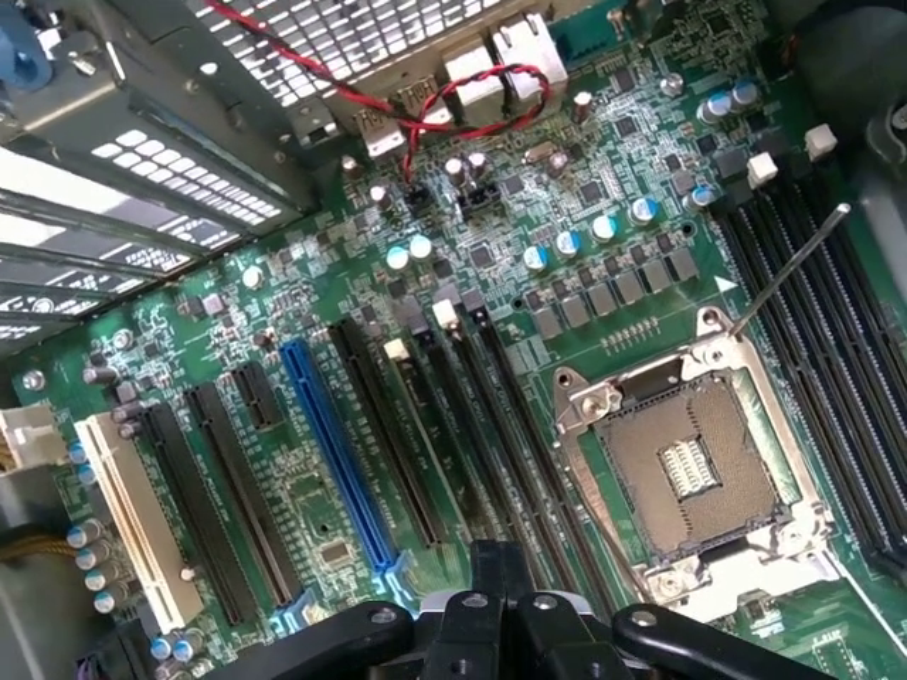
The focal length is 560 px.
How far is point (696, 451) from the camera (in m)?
0.202
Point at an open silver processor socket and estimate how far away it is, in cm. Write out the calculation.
Pixel: (688, 475)
Edge pixels: (645, 364), (747, 601)
Apparent size = √((747 - 645)² + (601 - 364)²) = 258 px
Real size ≈ 9.1 cm
Depth = focal length × real size / apparent size = 560 × 9.1 / 258 = 19.8 cm
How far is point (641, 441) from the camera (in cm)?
20.3
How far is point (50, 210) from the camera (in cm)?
13.6
